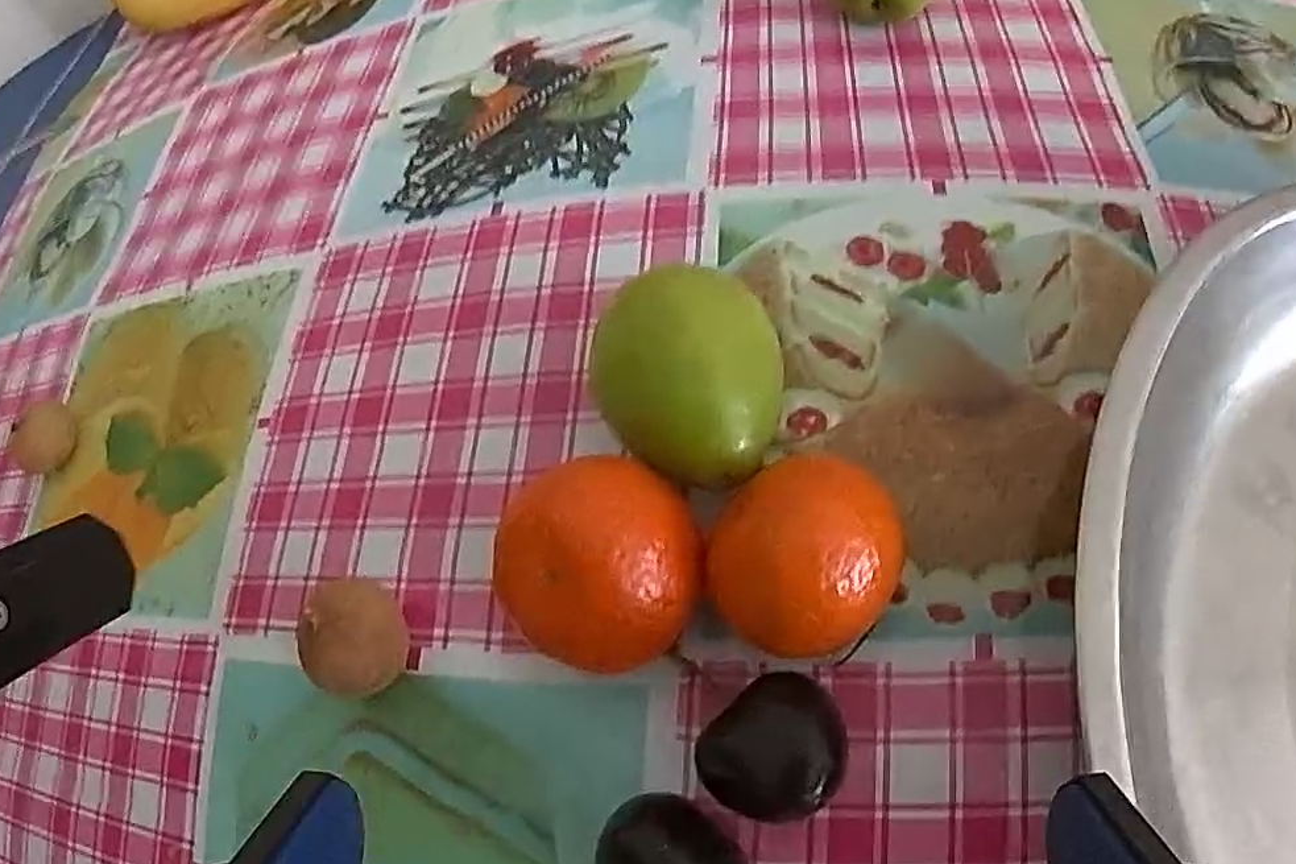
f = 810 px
<question>Assess: is the green mango too wide for a finger spread of 2 cm?
(1) No (2) Yes</question>
<answer>2</answer>
<question>Going by the image alone, is the steel bowl located at [1205, 329] on the right or the left of the green mango?
(1) left (2) right</question>
<answer>2</answer>
